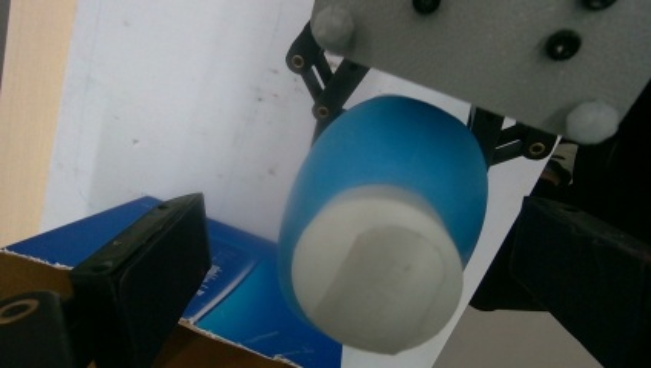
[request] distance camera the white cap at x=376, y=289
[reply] Approx. 49 millimeters
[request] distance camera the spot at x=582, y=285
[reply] Approx. 81 millimeters
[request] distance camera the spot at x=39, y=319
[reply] Approx. 61 millimeters
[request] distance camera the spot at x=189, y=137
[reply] Approx. 360 millimeters
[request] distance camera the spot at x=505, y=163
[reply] Approx. 335 millimeters
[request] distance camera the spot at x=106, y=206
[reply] Approx. 388 millimeters
